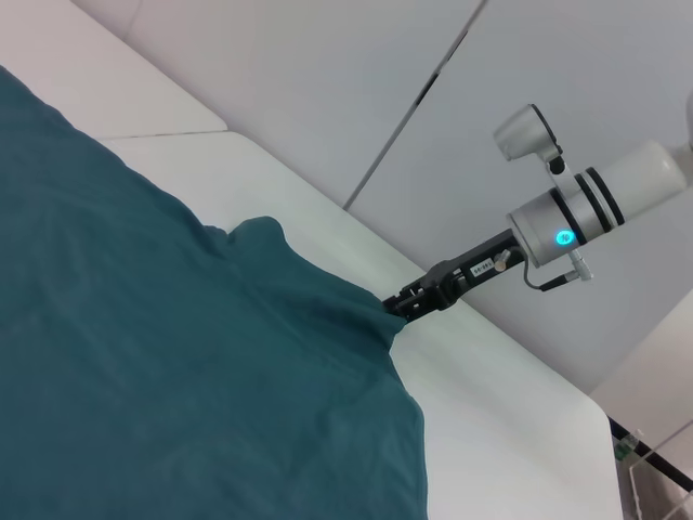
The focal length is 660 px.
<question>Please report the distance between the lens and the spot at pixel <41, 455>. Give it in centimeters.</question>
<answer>29.9 centimeters</answer>
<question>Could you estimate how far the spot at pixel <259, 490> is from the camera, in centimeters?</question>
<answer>35.6 centimeters</answer>
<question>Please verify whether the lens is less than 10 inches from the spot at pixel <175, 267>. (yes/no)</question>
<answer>no</answer>
